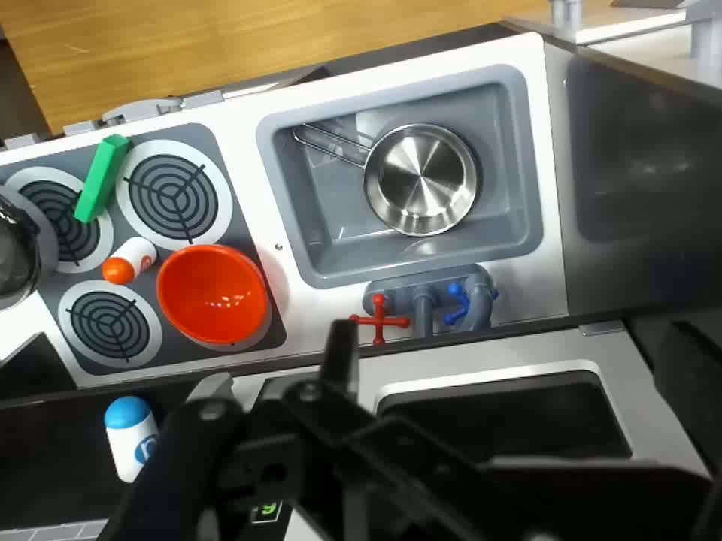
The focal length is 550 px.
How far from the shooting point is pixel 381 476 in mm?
88

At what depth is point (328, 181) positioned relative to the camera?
609 millimetres

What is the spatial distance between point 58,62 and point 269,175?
0.736 m

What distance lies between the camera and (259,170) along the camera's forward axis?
1.788 feet

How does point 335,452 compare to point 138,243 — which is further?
point 138,243

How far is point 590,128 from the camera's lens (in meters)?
0.410

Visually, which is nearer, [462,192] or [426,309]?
[426,309]

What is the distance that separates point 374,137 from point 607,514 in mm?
525

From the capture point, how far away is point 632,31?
0.436 meters

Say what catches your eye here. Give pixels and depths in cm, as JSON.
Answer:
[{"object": "red bowl", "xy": [213, 294], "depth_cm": 59.4}, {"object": "green block", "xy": [101, 179], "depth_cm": 54.8}, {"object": "orange-topped shaker", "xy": [129, 260], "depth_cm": 56.5}, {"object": "grey sink", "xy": [529, 162], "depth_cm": 50.6}, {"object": "steel pan", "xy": [420, 181], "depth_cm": 58.2}]

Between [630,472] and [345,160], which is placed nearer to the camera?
[630,472]

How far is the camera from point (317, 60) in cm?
98.6

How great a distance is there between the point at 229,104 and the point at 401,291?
0.239 metres

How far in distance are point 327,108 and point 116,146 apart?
0.657ft

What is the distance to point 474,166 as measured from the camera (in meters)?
0.563

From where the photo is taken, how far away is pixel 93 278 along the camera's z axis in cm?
62.1

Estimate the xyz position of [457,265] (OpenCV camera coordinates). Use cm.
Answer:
(10.1, -0.5, 56.5)

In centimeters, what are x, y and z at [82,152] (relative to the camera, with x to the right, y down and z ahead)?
(-26.4, -11.3, 55.4)
